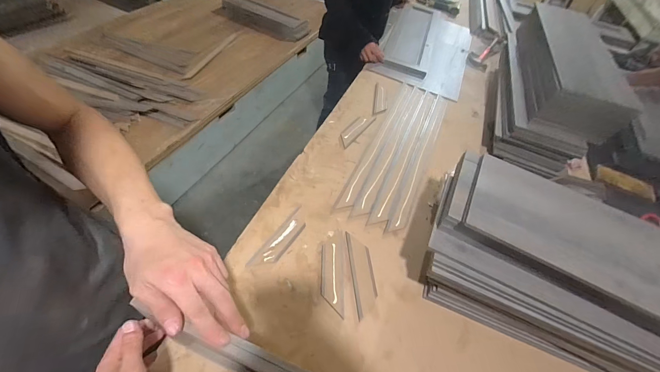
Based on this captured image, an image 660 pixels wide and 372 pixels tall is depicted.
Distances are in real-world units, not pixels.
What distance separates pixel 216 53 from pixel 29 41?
3.373 feet

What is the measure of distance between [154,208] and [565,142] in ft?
3.38

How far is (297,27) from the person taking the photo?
6.623ft

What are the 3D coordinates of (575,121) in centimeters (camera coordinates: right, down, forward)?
(66.8, -17.6, 77.9)

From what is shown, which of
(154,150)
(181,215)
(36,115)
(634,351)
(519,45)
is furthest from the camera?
(181,215)

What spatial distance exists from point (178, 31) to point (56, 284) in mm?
2266

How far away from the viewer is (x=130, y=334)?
1.189 ft

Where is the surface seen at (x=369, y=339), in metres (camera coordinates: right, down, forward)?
(0.075, 0.287, 0.535)

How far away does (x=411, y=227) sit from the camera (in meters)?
0.70

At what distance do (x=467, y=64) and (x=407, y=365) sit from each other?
1.18 meters

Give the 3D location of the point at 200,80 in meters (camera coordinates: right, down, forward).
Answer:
(-0.773, -0.628, 1.707)

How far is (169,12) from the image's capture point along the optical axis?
2.22 meters

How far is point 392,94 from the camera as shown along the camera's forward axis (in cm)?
102.8

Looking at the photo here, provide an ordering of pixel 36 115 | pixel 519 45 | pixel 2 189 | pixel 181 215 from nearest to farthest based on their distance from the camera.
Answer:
pixel 2 189 < pixel 36 115 < pixel 519 45 < pixel 181 215

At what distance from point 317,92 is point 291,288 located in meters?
1.95

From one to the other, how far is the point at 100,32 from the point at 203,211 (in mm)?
1470

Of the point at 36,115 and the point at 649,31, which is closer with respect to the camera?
the point at 36,115

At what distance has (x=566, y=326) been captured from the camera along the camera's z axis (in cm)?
47.7

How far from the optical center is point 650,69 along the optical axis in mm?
1138

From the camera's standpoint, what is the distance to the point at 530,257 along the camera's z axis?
1.462ft

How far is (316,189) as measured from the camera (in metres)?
0.74

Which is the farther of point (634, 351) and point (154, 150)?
point (154, 150)

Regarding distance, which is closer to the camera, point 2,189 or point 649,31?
point 2,189
